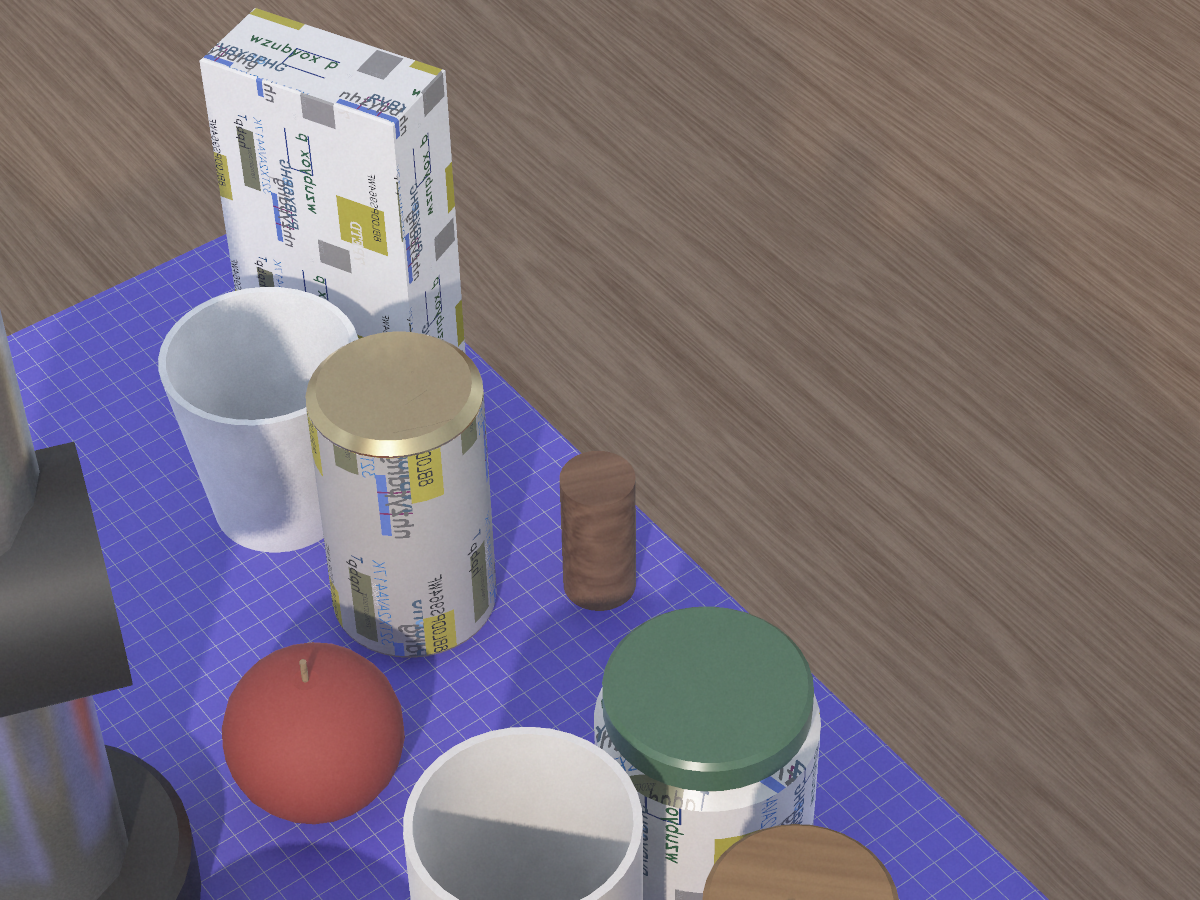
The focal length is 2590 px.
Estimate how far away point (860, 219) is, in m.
2.206
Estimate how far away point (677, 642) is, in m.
0.898
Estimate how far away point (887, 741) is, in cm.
181.5
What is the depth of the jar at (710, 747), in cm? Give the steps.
True size ≈ 7.1 cm
Edge pixels: (627, 773), (819, 714)
Size in pixels = √((819 - 627)² + (773 - 714)²) = 201 px
Distance from the camera = focal length × true size / size in pixels = 2590 × 7.1 / 201 = 91.5 cm
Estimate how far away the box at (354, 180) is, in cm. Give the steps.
True size ≈ 9.8 cm
Edge pixels: (220, 190), (452, 173)
Size in pixels = √((452 - 220)² + (190 - 173)²) = 233 px
Distance from the camera = focal length × true size / size in pixels = 2590 × 9.8 / 233 = 108.9 cm
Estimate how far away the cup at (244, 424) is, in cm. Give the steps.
True size ≈ 10.3 cm
Edge pixels: (226, 534), (268, 287)
Size in pixels = √((268 - 226)² + (534 - 287)²) = 251 px
Distance from the camera = focal length × true size / size in pixels = 2590 × 10.3 / 251 = 106.3 cm
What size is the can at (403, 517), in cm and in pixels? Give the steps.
True size ≈ 13.2 cm
Edge pixels: (390, 332), (413, 657)
Size in pixels = √((413 - 390)² + (657 - 332)²) = 326 px
